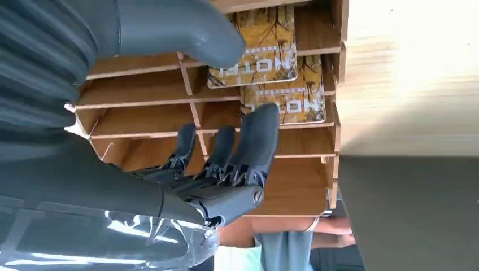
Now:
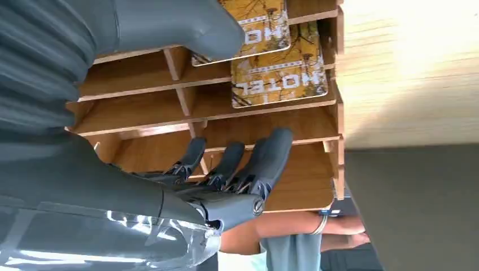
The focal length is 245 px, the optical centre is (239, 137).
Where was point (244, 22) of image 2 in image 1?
[256, 50]
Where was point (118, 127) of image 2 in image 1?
[131, 132]
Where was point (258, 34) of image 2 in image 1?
[269, 63]
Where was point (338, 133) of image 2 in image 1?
[334, 151]
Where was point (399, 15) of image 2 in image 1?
[398, 41]
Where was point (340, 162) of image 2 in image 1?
[334, 176]
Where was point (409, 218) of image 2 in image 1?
[395, 227]
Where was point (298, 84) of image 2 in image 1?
[300, 110]
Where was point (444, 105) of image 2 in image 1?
[436, 122]
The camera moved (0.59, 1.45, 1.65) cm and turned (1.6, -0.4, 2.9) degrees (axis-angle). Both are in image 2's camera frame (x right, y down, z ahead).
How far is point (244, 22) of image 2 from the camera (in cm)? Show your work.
Match in image 1: (256, 50)
Lens distortion: small
Without the rotation = (256, 50) rotated by (-1.6, 0.4, -2.9) degrees = (253, 57)
Disparity in y = 57 − 22 = 35 px
Pixels from centre = 57 − 137 = -80 px
Depth = (focal length × move down − pixels from centre × move ahead) / disparity = (245 × 1.45 − (-80) × 1.65) / 35 = (355.25 − (-132)) / 35 = 487.25 / 35 = 13.9 cm
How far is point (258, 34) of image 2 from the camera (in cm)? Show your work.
Match in image 1: (269, 63)
Lens distortion: small
Without the rotation = (269, 63) rotated by (-1.6, 0.4, -2.9) degrees = (267, 69)
Disparity in y = 69 − 34 = 35 px
Pixels from centre = 69 − 137 = -68 px
Depth = (focal length × move down − pixels from centre × move ahead) / disparity = (245 × 1.45 − (-68) × 1.65) / 35 = (355.25 − (-112.2)) / 35 = 467.45 / 35 = 13.4 cm
